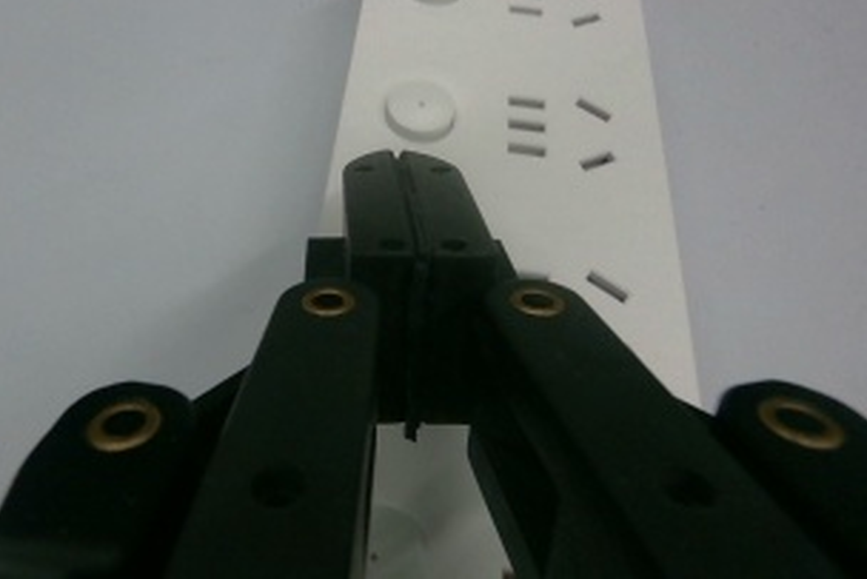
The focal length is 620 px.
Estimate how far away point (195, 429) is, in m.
0.063
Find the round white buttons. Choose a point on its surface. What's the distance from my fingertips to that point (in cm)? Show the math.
Where the fingertips would meet: pixel (381, 210), depth ≈ 10.8 cm
Round white buttons: pixel (420, 112), depth ≈ 13.1 cm
Ahead = object depth − fingertip depth = 13.1 − 10.8 = 2.3 cm
Right of the fingertips ≈ 0.9 cm
Down from the fingertips ≈ -2.2 cm
Total distance = √(ahead² + right² + down²) = √(2.3² + 0.9² + (-2.2)²) = 3.3 cm
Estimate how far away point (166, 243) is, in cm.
15.1
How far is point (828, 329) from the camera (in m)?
0.143
